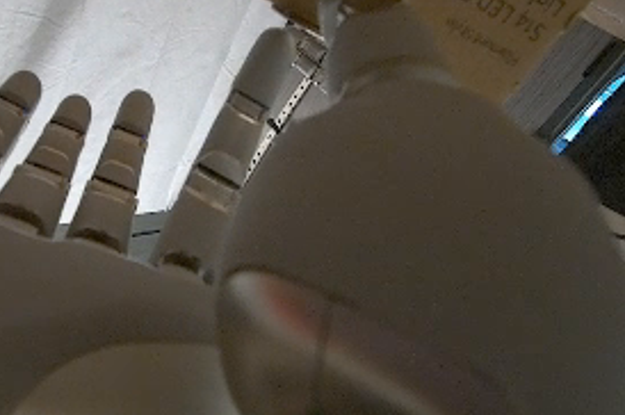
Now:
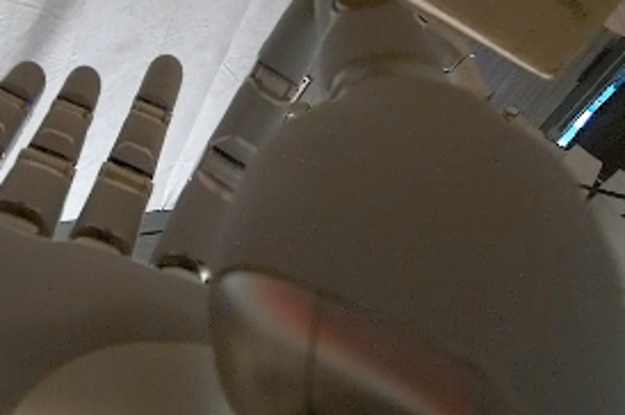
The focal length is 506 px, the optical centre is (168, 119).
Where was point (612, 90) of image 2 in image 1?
[615, 82]
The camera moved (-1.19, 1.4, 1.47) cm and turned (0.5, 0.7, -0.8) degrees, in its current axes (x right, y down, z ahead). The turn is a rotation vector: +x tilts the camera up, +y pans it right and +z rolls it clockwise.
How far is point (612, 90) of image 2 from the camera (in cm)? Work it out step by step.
Match in image 1: (615, 82)
Lens distortion: small
Corrected for the turn = (615, 82) rotated by (-0.5, -0.7, 0.8) degrees = (604, 93)
Disparity in x = 604 - 612 = -8 px, too small to triangulate
Depth ≈ 161.9 cm
